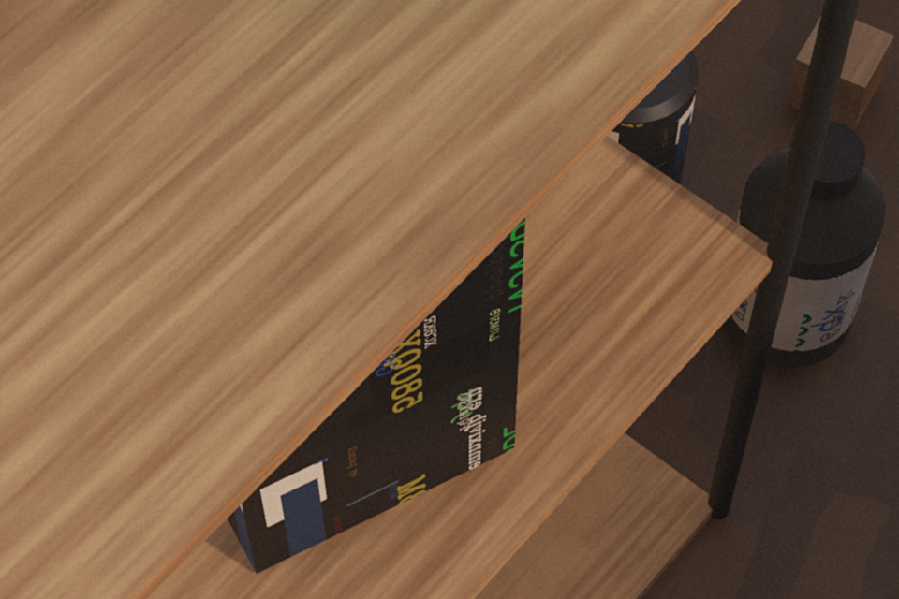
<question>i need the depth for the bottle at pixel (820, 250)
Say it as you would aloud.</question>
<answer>thirty-three inches</answer>
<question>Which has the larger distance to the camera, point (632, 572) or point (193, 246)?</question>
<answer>point (632, 572)</answer>
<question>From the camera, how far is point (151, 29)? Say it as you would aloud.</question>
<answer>twenty inches</answer>
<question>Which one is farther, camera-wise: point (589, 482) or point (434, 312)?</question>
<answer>point (589, 482)</answer>
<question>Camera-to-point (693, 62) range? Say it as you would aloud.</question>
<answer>thirty-three inches</answer>
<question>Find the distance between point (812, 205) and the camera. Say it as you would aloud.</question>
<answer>thirty-three inches</answer>
